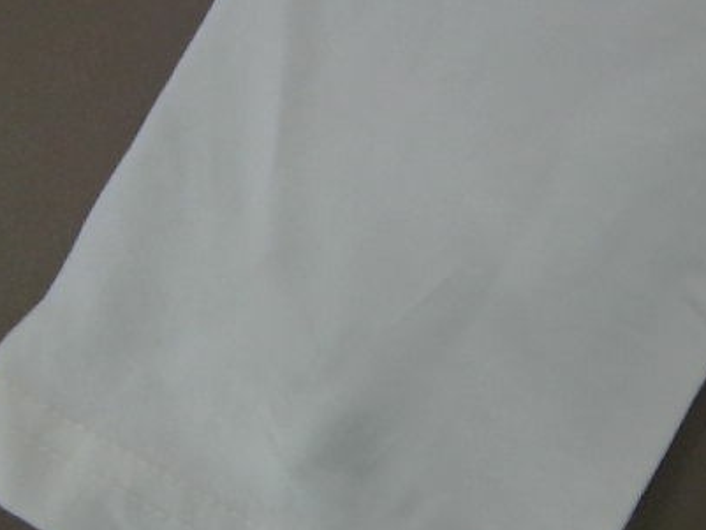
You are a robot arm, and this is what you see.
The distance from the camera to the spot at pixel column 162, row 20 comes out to 7.4 in.
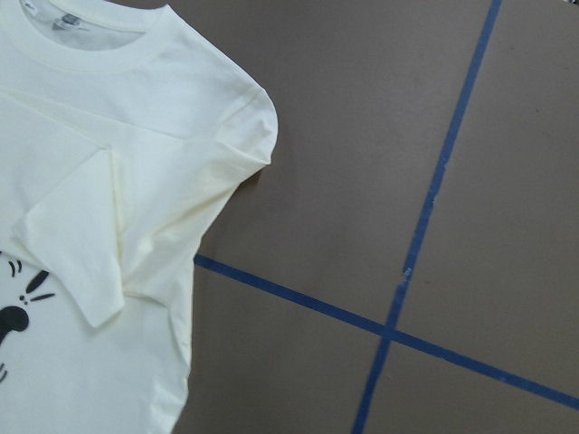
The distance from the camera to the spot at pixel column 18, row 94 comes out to 16.1 in.
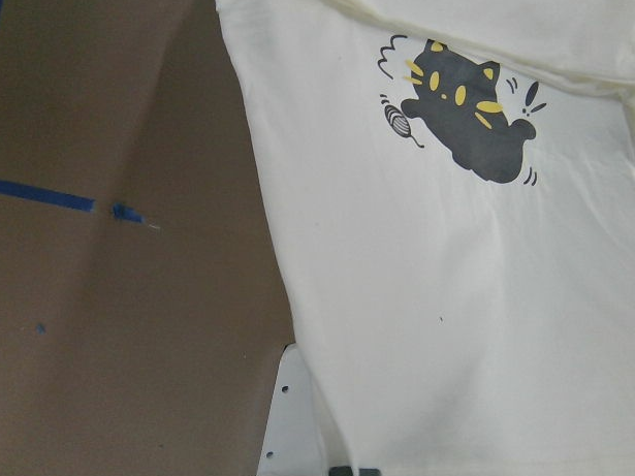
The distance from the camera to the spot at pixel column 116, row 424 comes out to 16.1 in.
